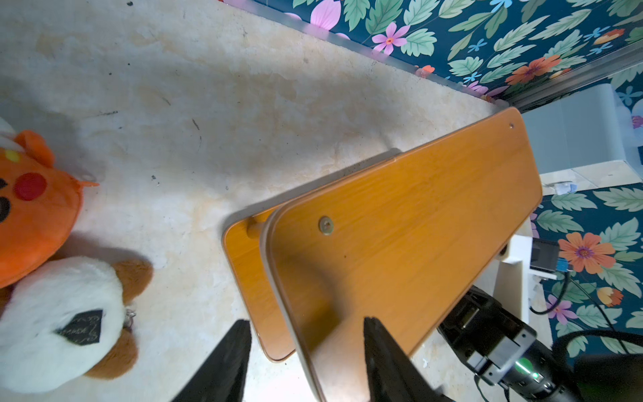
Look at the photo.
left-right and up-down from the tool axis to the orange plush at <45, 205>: 159 millimeters left, 26 millimeters up
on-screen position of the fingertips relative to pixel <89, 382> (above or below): above
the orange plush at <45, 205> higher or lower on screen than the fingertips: higher
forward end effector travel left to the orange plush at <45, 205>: 57 millimeters
